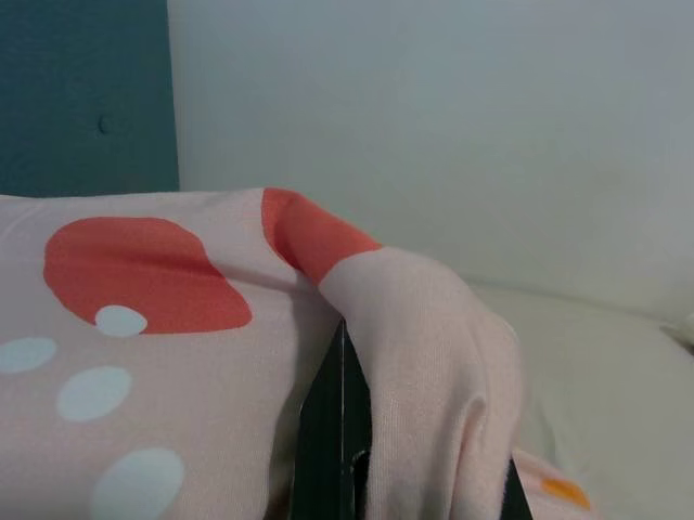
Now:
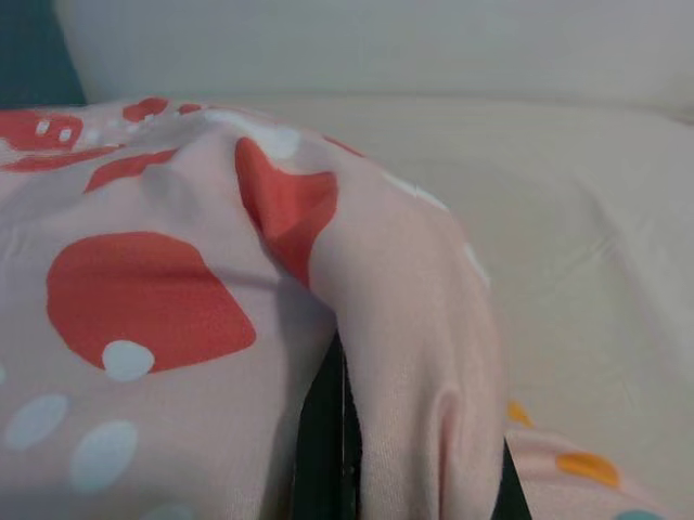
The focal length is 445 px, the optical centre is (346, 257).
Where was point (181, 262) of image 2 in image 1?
moved
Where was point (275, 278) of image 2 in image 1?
moved
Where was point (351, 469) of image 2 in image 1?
on the gripper
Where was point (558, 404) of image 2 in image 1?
out of view
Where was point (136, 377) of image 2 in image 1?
moved
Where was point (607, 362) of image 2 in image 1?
out of view
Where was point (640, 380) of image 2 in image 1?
out of view
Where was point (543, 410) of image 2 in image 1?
out of view
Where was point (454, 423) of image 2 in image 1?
on the gripper
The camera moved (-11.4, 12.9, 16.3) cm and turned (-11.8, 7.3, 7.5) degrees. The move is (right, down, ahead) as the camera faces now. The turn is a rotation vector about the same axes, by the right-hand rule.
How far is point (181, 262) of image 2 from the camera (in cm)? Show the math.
Same point in image 1: it moved, so can't triangulate
Depth ≈ 10.9 cm
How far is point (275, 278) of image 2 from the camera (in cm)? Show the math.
Same point in image 1: it moved, so can't triangulate
Depth ≈ 10.8 cm
